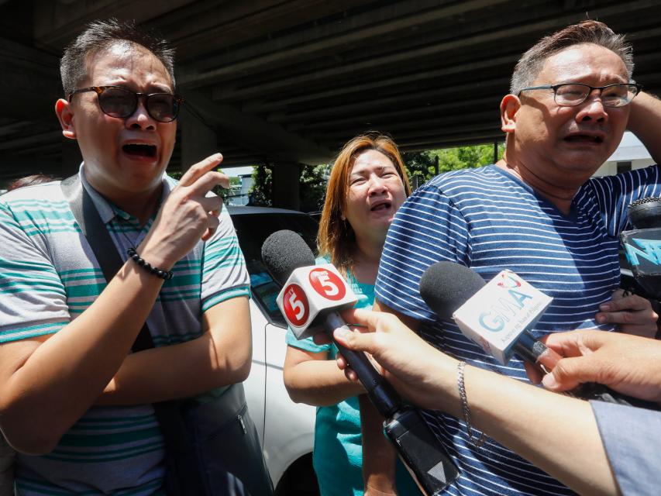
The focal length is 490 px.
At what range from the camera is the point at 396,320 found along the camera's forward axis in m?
1.16

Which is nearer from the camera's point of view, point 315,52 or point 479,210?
point 479,210

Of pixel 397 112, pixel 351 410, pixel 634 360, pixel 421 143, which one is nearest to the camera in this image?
pixel 634 360

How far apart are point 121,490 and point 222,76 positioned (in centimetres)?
1324

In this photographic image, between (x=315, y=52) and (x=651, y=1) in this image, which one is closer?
(x=651, y=1)

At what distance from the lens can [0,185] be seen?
169 ft

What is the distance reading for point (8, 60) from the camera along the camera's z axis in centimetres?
1182

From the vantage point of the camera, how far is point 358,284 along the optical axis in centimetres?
216

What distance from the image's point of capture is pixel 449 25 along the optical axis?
1009 cm

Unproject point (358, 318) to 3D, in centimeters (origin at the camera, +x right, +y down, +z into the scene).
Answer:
(7, 18, 124)

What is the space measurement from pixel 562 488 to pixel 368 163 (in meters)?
1.60

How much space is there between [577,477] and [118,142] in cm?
146

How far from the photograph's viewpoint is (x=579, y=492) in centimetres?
93

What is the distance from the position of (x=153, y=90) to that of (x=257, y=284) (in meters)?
1.66

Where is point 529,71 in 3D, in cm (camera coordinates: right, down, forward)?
(62, -55, 154)

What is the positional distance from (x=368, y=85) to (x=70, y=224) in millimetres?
13028

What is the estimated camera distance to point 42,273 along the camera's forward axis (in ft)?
4.41

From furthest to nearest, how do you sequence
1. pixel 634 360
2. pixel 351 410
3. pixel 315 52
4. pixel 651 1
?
pixel 315 52
pixel 651 1
pixel 351 410
pixel 634 360

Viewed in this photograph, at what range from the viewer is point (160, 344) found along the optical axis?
5.00 ft

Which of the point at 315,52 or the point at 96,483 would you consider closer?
the point at 96,483

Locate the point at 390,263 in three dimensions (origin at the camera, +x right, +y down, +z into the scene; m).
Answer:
(0.17, 0.05, 1.40)

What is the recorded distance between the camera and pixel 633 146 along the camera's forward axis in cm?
2825

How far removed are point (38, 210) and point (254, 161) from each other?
2749cm
